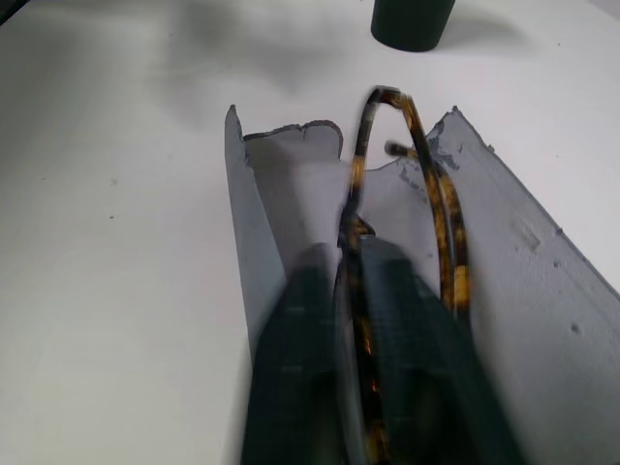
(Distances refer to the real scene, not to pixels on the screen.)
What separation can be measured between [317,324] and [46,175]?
17.6 centimetres

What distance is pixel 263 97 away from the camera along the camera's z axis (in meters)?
0.243

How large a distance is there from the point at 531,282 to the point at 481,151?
6.2cm

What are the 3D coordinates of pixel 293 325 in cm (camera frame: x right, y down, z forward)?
(-0.3, 1.6, 6.7)

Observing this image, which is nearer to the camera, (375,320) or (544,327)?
(375,320)

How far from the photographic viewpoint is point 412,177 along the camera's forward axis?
18.8 centimetres

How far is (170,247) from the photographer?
0.159m

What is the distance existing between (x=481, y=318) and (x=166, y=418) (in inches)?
4.37

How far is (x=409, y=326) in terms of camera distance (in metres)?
0.066

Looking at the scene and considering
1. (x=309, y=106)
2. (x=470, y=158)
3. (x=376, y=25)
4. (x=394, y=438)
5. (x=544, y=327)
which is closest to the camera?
(x=394, y=438)

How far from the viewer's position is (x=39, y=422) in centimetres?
11.3

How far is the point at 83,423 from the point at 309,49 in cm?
27.6

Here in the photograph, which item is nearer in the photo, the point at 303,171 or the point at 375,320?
the point at 375,320

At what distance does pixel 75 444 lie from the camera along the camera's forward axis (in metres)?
0.110

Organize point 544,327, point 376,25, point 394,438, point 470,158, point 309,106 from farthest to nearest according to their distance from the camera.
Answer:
point 376,25, point 309,106, point 470,158, point 544,327, point 394,438

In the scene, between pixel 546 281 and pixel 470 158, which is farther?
pixel 470 158

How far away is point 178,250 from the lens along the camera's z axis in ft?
0.521

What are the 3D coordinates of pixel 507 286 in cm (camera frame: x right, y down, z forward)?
(7.1, 2.0, 13.6)

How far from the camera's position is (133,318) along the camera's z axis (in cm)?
13.7

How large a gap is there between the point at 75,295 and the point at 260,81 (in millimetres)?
177

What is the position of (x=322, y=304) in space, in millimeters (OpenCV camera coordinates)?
(3, 13, 69)

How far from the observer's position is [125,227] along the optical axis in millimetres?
164
